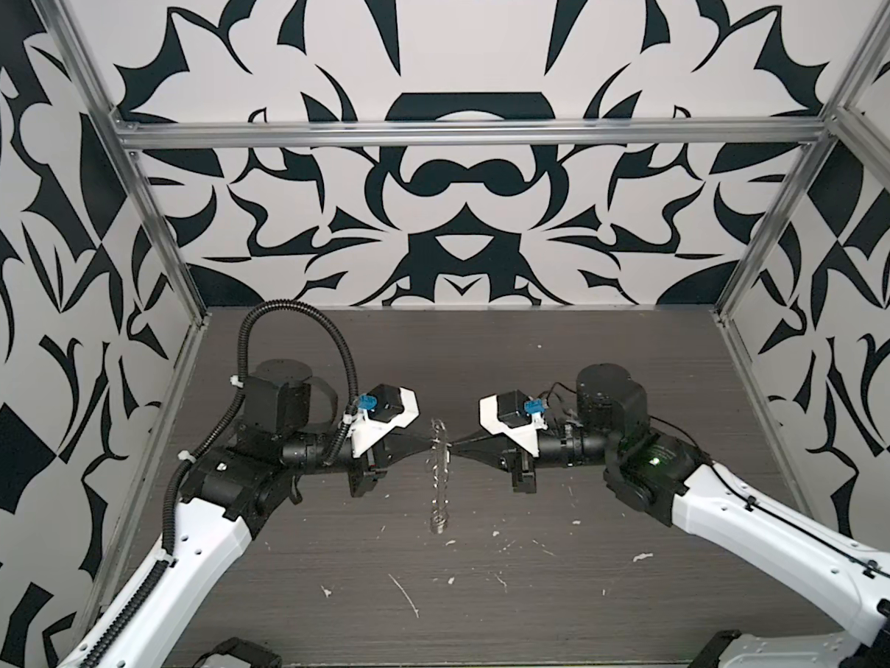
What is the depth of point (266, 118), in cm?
93.9
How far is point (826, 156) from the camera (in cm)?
96.4
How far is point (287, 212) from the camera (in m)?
1.086
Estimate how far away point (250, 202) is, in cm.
106.6
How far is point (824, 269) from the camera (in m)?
0.971
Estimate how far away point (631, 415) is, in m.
0.567
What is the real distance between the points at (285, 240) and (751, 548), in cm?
96.9
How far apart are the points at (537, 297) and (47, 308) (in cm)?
91.6
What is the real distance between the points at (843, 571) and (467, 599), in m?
0.526
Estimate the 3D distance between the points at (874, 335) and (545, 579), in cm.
63.4
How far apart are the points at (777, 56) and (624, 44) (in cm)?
24.3
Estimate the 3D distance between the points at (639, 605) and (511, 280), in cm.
67.8
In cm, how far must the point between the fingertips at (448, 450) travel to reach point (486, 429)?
10.2
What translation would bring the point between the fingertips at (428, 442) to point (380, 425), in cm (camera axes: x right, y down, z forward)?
-4.8, -3.2, -10.6
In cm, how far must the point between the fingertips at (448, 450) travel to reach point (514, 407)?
14.3
